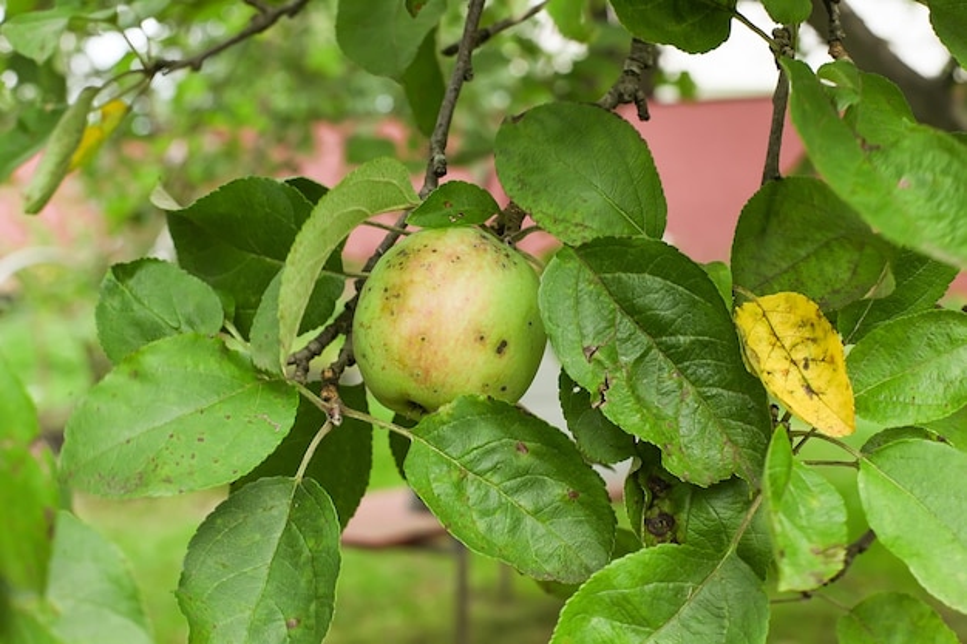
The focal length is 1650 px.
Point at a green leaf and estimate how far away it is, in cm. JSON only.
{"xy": [658, 354], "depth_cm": 56.1}
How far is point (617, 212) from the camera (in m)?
0.591
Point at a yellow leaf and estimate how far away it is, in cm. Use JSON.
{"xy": [799, 360], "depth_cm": 54.0}
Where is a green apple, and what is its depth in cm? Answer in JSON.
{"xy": [448, 322], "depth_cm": 59.8}
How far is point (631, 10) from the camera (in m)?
0.576
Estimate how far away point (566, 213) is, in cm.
58.6
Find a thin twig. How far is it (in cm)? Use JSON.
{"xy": [777, 107], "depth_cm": 60.7}
